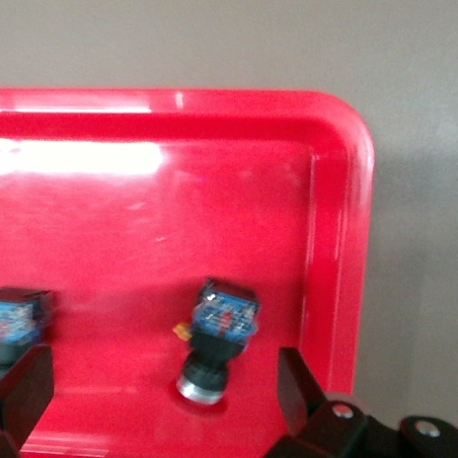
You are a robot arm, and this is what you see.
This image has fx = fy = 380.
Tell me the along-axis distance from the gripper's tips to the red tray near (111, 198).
8.1 cm

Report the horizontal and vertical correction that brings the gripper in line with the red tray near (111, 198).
3.9 cm left, then 7.2 cm up

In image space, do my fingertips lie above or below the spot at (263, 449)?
above

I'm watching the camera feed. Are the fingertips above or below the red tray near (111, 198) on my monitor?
below

